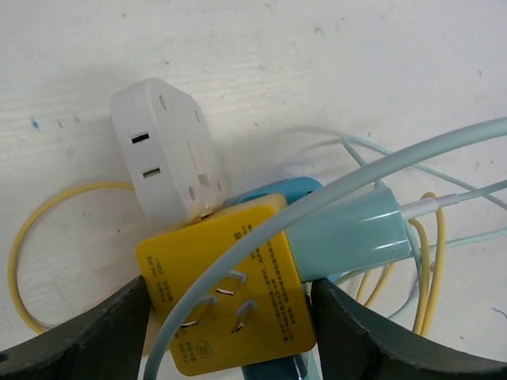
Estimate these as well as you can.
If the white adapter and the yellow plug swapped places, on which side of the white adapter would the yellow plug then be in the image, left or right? Left.
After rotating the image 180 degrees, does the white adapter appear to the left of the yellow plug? No.
